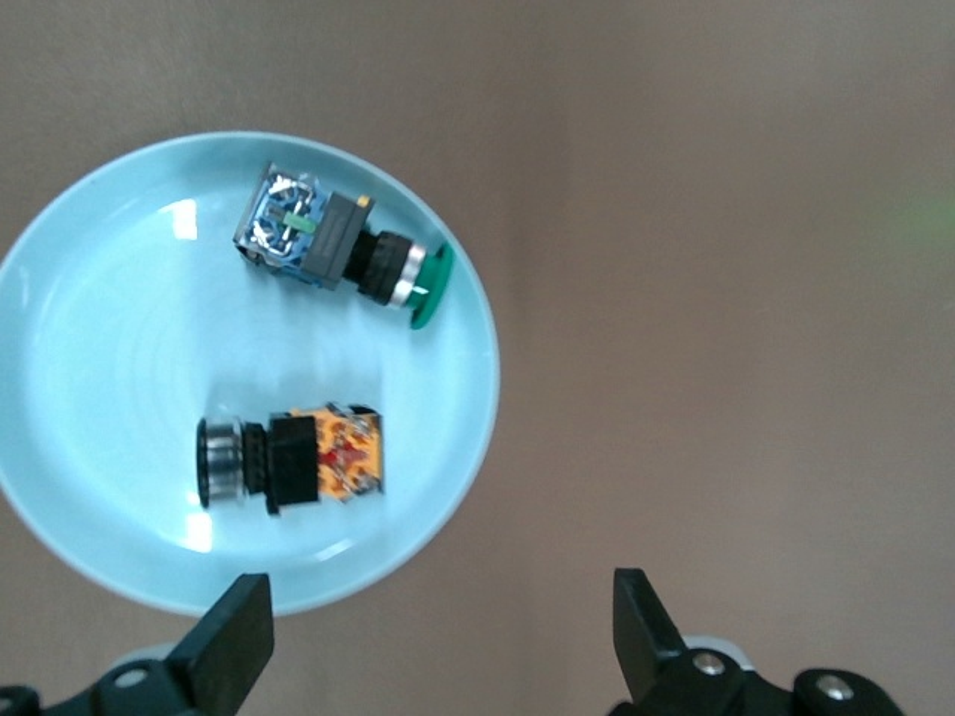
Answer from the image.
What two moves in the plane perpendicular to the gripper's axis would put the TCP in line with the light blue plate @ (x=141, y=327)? left: 4.7 in, up: 2.8 in
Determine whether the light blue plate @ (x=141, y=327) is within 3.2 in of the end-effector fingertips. no
